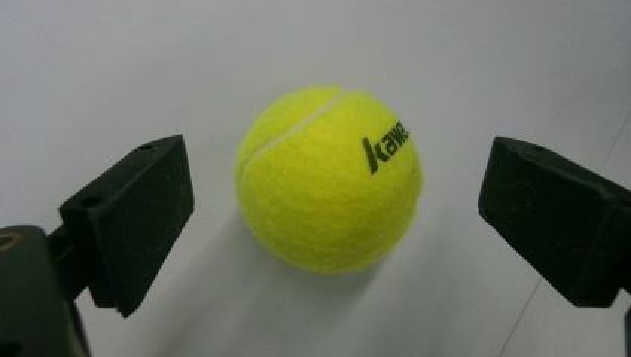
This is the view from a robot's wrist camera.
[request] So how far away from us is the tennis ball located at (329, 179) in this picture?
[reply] approx. 3.5 inches
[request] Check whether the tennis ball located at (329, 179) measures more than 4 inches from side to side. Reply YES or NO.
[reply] NO
